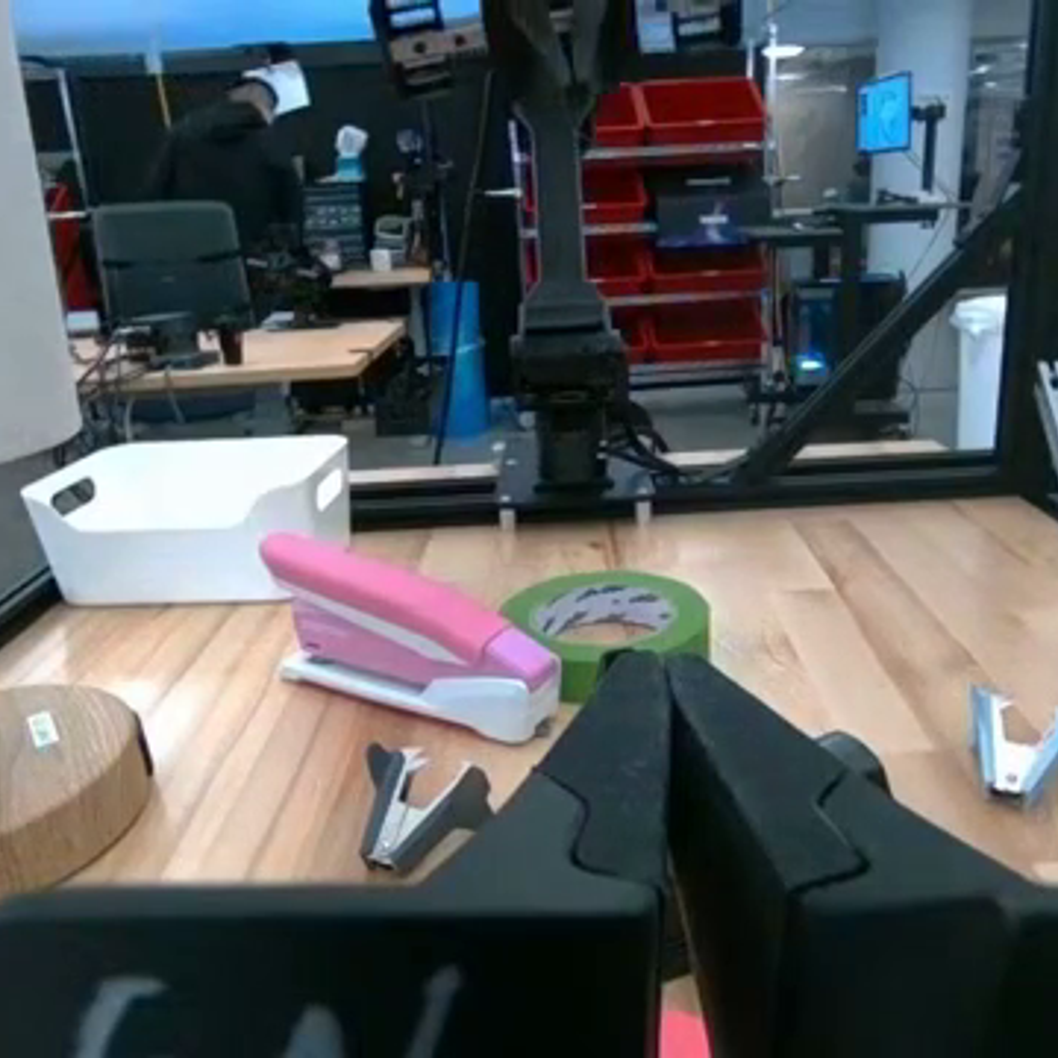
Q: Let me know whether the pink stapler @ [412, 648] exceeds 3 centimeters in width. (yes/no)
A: Yes.
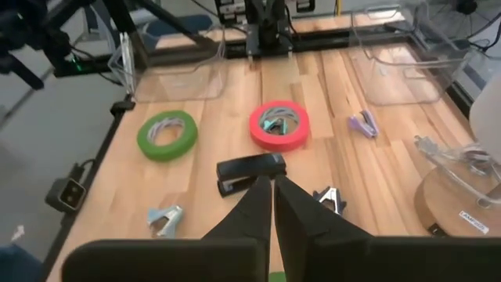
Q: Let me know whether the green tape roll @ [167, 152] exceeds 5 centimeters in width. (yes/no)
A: Yes.
